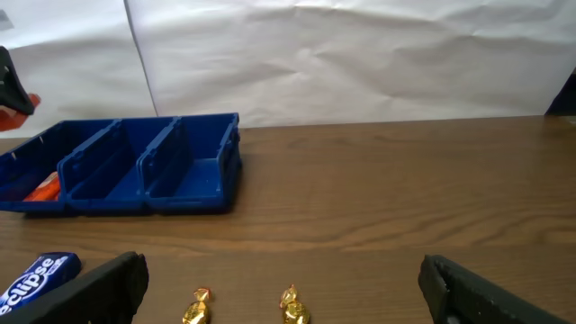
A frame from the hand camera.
### In the camera image, if the gripper moves a little to the left, is it moving away from or toward the blue pack?
toward

### A puck slides from the tray at <194, 171> horizontally toward the left border of the image. Will it go over the image's central vertical line?
no

### To centre the blue pack by extending the frame, which side should I extend, right or left?
left

